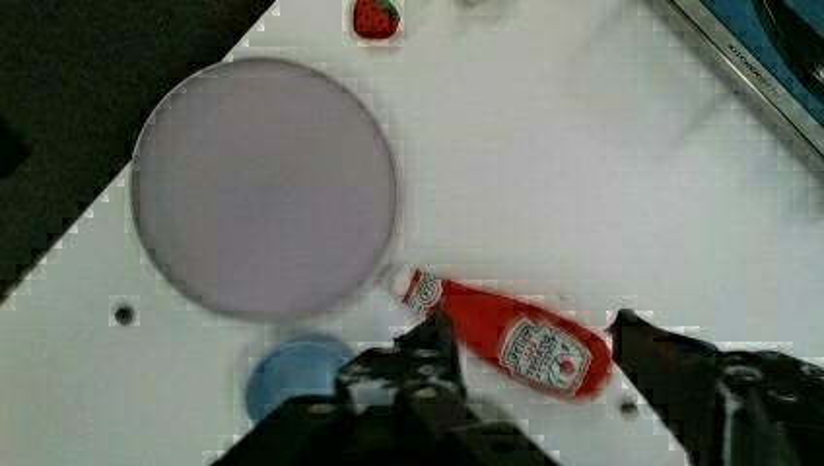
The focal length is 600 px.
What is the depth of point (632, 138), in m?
0.592
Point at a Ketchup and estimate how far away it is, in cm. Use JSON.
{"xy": [531, 342], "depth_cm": 53.7}
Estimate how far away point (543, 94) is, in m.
0.591
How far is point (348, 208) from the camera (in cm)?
58.3
